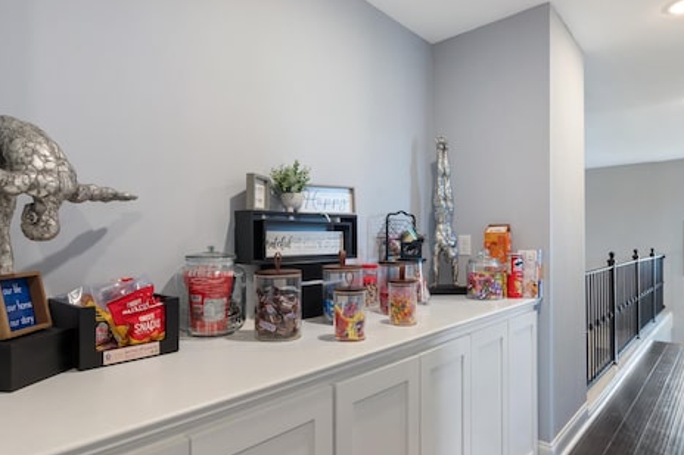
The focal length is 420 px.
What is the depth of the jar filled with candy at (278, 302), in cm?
126.8
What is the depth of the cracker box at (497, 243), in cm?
227.7
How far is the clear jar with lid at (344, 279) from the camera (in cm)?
154.4
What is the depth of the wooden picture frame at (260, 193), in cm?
156.2
